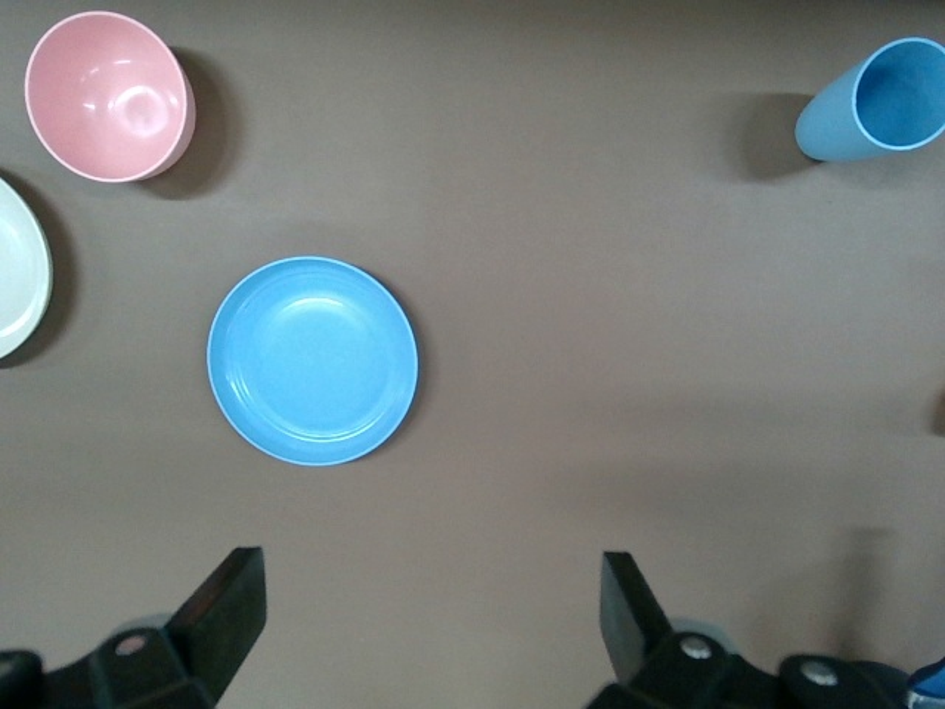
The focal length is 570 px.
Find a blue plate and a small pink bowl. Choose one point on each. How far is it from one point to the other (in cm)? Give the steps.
Blue plate: at (313, 346), depth: about 54.9 cm
Small pink bowl: at (110, 96), depth: about 51.2 cm
Difference across the image: about 28.6 cm
Depth difference = 54.9 - 51.2 = 3.7 cm
Total distance = sqrt(difference across the image^2 + depth difference^2) = sqrt(28.6^2 + 3.7^2) = 28.8 cm
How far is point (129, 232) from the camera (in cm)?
54.2
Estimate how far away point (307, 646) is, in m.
0.60
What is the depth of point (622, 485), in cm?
56.9
